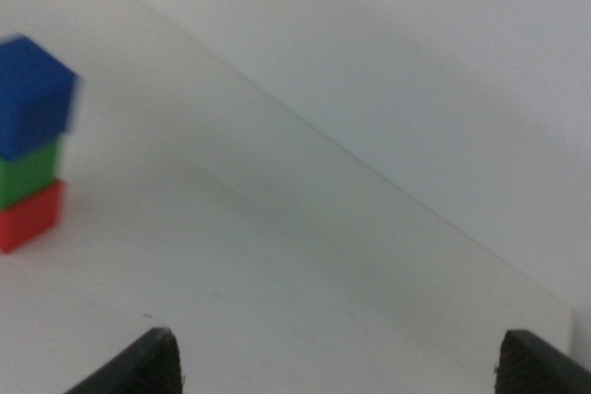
| end effector to the green cube seen at (3, 181) axial | 24.9 cm |
| the green cube seen at (3, 181) L/R of the fingertips | Left |
| Vertical direction from the gripper's centerline to the blue cube seen at (13, 80) in wrist view | Up |
| depth reading for the blue cube seen at (13, 80) | 33.0 cm |
| lateral correction for the blue cube seen at (13, 80) | Left |
